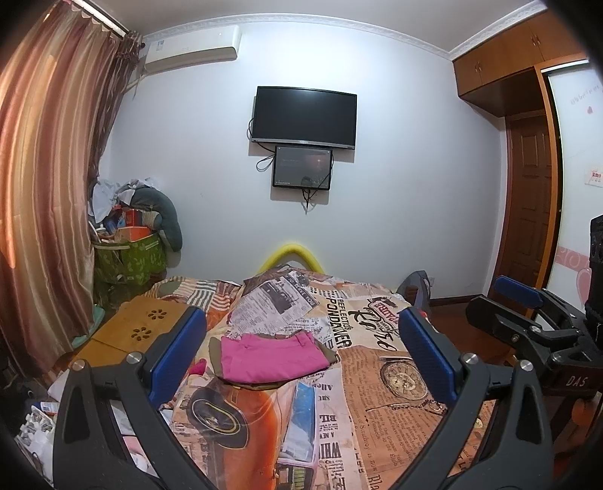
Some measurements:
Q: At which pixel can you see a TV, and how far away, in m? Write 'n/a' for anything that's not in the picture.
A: column 305, row 117, 1.44 m
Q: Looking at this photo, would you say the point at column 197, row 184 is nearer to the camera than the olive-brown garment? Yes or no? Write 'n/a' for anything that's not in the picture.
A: No.
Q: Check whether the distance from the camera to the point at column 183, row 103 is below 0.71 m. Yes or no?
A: No.
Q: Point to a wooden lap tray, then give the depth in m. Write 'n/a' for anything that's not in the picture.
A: column 140, row 332, 0.59 m
